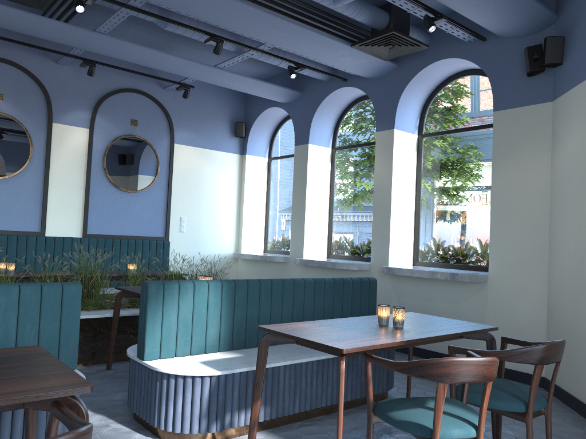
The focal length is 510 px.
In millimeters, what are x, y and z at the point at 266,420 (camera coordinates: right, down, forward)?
(-175, 1326, 3346)

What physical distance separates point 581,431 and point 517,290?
5.20ft

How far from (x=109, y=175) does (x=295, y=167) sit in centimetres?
270

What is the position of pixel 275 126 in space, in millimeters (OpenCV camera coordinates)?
(-305, -1623, 8855)

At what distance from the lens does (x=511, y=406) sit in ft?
8.75

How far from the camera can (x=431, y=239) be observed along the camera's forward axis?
6.31 meters

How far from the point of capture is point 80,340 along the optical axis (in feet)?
15.3

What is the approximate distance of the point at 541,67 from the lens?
4.78 metres

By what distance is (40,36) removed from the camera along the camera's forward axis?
5.62 m

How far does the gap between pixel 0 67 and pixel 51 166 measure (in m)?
1.35

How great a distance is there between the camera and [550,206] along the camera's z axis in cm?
474

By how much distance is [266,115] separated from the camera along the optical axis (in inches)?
336

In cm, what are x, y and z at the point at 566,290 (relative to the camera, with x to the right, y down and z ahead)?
(234, 61, 434)

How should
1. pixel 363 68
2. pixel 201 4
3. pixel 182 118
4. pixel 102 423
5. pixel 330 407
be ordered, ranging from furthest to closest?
pixel 182 118 > pixel 363 68 > pixel 201 4 > pixel 330 407 > pixel 102 423

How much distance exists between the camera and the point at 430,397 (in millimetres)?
2621

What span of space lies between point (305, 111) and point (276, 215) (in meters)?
2.01

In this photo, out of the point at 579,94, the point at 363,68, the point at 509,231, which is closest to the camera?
the point at 579,94

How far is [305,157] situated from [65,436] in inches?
257

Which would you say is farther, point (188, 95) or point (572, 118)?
point (188, 95)

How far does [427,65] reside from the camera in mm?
5915

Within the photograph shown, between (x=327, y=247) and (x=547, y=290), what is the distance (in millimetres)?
3525

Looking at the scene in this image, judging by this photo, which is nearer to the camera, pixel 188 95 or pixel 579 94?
pixel 579 94

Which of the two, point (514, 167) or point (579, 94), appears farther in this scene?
point (514, 167)
